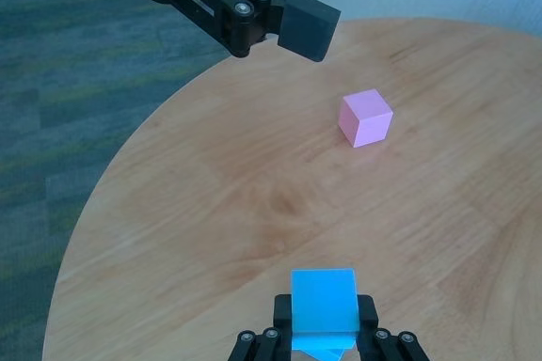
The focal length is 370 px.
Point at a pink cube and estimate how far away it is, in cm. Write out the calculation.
Pixel: (365, 114)
Edges: (339, 124), (391, 110)
Apparent span = sqrt((391 - 339)**2 + (124 - 110)**2) = 54 px
Actual span ~ 4.5 cm
Distance from the camera = focal length * actual span / apparent span = 370 * 4.5 / 54 = 30.8 cm
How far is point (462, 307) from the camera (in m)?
0.238
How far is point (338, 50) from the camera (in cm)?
38.0
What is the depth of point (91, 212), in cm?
26.4
